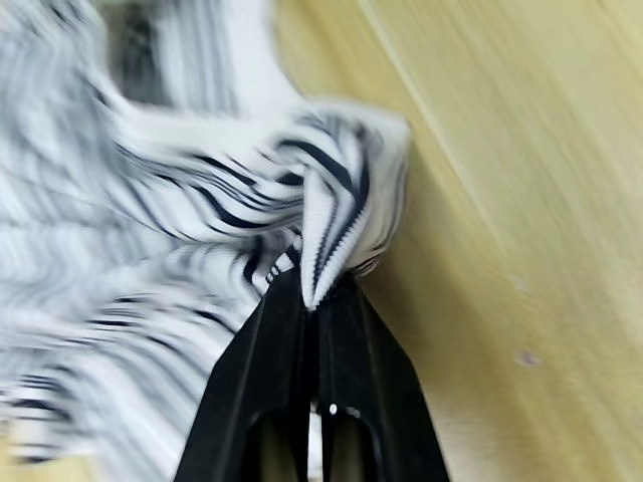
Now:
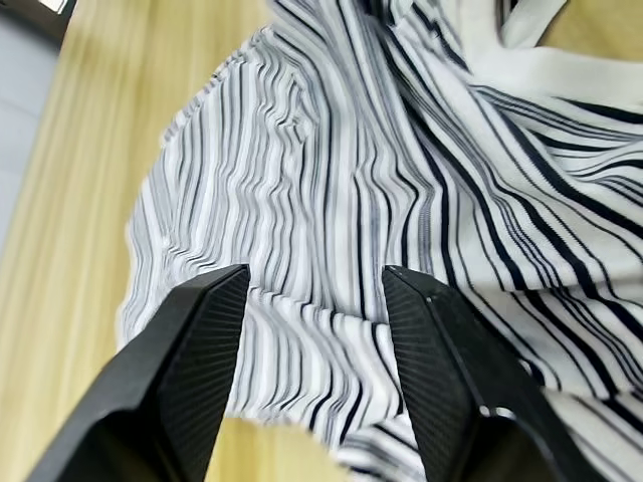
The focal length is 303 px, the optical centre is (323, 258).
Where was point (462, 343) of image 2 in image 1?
on the gripper
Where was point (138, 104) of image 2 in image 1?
out of view
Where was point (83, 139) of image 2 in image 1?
out of view
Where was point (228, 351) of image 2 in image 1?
on the gripper
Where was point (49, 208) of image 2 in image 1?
out of view
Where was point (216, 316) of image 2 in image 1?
on the gripper
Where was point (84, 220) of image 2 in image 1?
out of view
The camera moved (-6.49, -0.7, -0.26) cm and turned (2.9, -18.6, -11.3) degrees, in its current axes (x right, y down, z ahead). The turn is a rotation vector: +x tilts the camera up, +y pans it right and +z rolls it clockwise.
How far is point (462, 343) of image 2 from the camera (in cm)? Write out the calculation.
In image 1: it moves with the camera, so can't triangulate
Estimated depth ≈ 5.8 cm
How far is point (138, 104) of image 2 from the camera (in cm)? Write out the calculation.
In image 1: out of view, so can't triangulate
Estimated depth ≈ 44.1 cm
